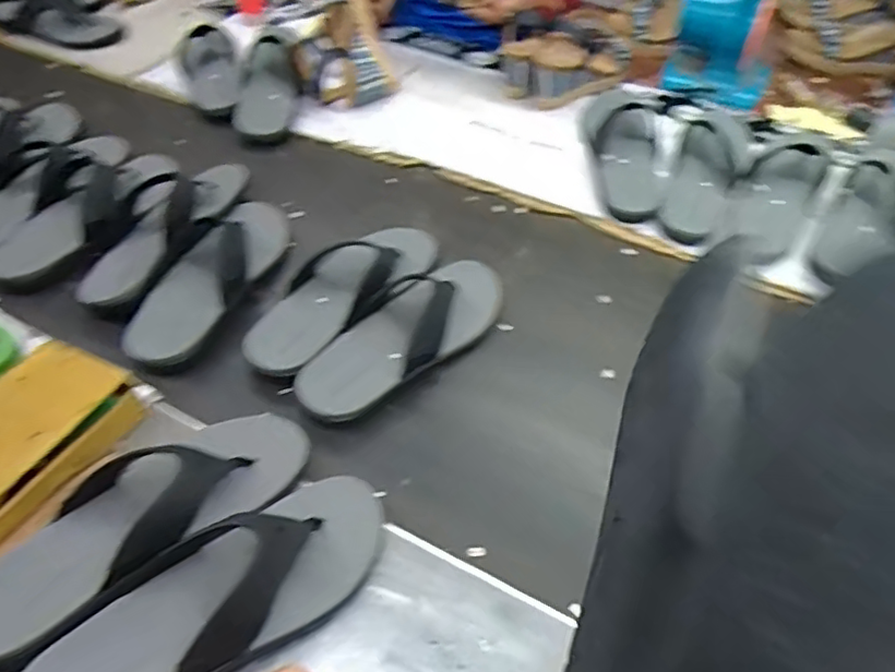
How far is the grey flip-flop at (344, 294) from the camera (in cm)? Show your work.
Edges: (247, 362), (419, 229)
Actual size ≈ 25.3 cm
Apparent size = √((419 − 247)² + (362 − 229)²) = 217 px
Focal length ≈ 640 px
Depth = focal length × actual size ÷ apparent size = 640 × 25.3 ÷ 217 = 74.6 cm
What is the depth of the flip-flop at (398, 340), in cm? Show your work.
Edges: (297, 400), (498, 275)
Actual size ≈ 26.3 cm
Apparent size = √((498 − 297)² + (400 − 275)²) = 237 px
Depth = focal length × actual size ÷ apparent size = 640 × 26.3 ÷ 237 = 71.0 cm
